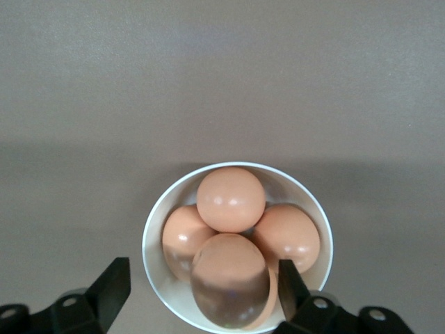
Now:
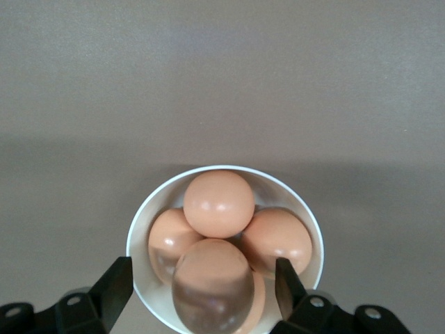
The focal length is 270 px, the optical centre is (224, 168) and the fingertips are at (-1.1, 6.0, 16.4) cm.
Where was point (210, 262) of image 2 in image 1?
[226, 256]
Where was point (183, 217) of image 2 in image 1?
[196, 213]
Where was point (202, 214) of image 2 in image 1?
[215, 210]
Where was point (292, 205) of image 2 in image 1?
[301, 201]
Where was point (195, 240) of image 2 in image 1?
[209, 235]
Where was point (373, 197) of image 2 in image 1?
[378, 191]
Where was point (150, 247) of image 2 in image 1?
[164, 243]
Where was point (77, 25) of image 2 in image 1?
[89, 29]
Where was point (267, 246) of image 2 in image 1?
[277, 241]
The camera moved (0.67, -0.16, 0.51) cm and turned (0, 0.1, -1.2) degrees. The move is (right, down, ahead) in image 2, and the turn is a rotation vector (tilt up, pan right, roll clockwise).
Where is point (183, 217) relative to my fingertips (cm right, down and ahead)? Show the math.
Same point in image 1: (196, 213)
Lens distortion: small
Without the rotation = (196, 213) rotated by (0, -0.1, 1.2) degrees = (195, 212)
Parallax in x = 195 − 183 = 12 px
Pixels from centre = 195 − 224 = -29 px
Depth = (focal length × move right − pixels from centre × move ahead) ÷ parallax = (270 × 0.67 − (-29) × 0.51) ÷ 12 = (180.9 − (-14.79)) ÷ 12 = 195.69 ÷ 12 = 16.3 cm
Right of the camera = (x − centre x) × depth ÷ focal length = (183 − 224) × 16.3 ÷ 270 = -2.5 cm
Down from the camera = (y − centre y) × depth ÷ focal length = (217 − 168) × 16.3 ÷ 270 = 3.0 cm
Offset = (right, down, depth) − fingertips = (-2.5, 3.0, 16.3) − (-1.1, 6.0, 16.4) = (-1.4, -3.0, -0.1) cm
If I closed now, would that point be between the fingertips? no
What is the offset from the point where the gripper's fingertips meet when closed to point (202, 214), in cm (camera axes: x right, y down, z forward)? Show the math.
Same point in image 1: (215, 210)
Lens distortion: small
Without the rotation = (215, 210) rotated by (0, -0.1, 1.2) degrees = (214, 210)
Parallax in x = 214 − 202 = 12 px
Pixels from centre = 214 − 224 = -10 px
Depth = (focal length × move right − pixels from centre × move ahead) ÷ parallax = (270 × 0.67 − (-10) × 0.51) ÷ 12 = (180.9 − (-5.1)) ÷ 12 = 186 ÷ 12 = 15.5 cm
Right of the camera = (x − centre x) × depth ÷ focal length = (202 − 224) × 15.5 ÷ 270 = -1.3 cm
Down from the camera = (y − centre y) × depth ÷ focal length = (214 − 168) × 15.5 ÷ 270 = 2.6 cm
Offset = (right, down, depth) − fingertips = (-1.3, 2.6, 15.5) − (-1.1, 6.0, 16.4) = (-0.2, -3.4, -0.9) cm
If I closed now, would that point be between the fingertips? no
